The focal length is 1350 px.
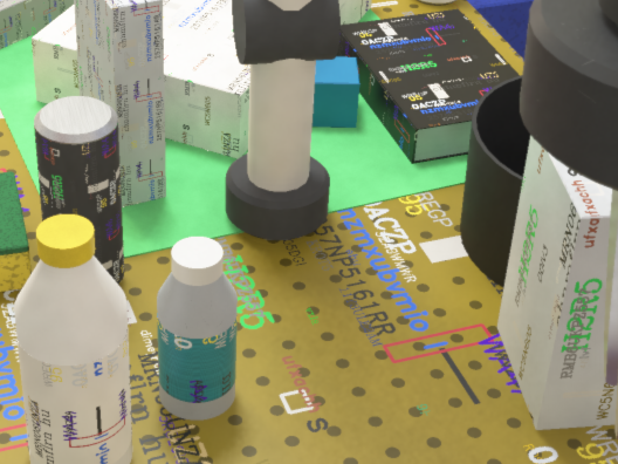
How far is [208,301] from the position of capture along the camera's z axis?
0.788 metres

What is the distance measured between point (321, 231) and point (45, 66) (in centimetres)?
27.6

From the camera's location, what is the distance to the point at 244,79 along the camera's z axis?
1043mm

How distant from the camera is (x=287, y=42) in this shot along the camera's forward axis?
0.889 meters

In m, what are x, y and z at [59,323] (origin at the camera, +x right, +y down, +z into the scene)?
(-0.132, 0.049, 0.713)

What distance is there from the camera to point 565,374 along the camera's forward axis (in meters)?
0.817

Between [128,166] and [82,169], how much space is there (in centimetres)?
13.5

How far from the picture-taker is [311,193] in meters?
0.970

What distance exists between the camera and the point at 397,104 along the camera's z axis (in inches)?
42.44

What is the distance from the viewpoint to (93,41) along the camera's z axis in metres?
0.963

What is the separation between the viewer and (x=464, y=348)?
0.901 metres

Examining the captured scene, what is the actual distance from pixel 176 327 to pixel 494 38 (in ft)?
1.848

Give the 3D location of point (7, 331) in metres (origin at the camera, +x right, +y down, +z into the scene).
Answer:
(-0.199, 0.065, 0.893)

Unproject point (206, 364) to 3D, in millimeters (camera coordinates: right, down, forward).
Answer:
(-61, 80, 809)

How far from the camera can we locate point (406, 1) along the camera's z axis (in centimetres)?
129.0

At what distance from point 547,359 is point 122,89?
350mm
